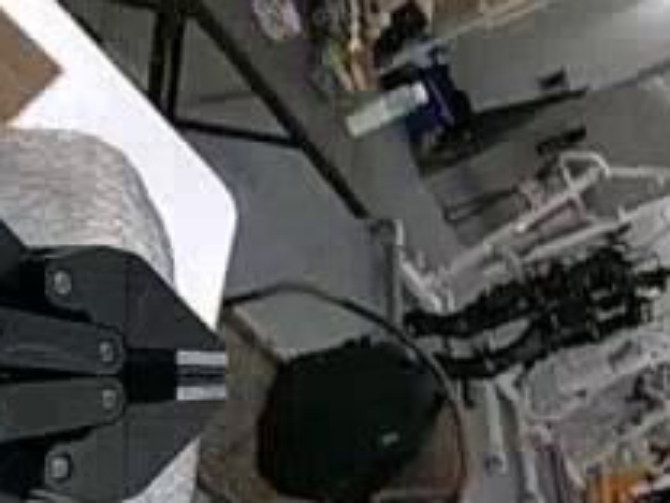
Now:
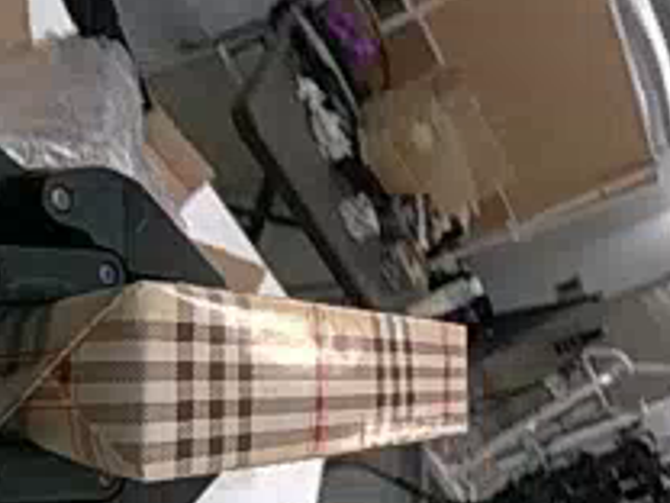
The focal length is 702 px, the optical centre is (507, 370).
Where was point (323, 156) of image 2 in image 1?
out of view
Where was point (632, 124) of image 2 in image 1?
out of view
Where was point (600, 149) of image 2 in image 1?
out of view
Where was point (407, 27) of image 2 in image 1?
out of view
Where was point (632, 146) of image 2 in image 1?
out of view
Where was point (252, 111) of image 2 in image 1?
out of view
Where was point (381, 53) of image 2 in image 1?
out of view
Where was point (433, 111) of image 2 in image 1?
out of view
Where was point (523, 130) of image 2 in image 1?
out of view
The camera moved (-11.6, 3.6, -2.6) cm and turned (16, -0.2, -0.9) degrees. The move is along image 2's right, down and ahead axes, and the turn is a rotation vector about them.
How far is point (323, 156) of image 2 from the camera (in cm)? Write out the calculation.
Match in image 1: out of view, so can't triangulate
Depth ≈ 155.2 cm
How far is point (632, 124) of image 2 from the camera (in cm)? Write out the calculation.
Match in image 1: out of view, so can't triangulate
Depth ≈ 365.7 cm
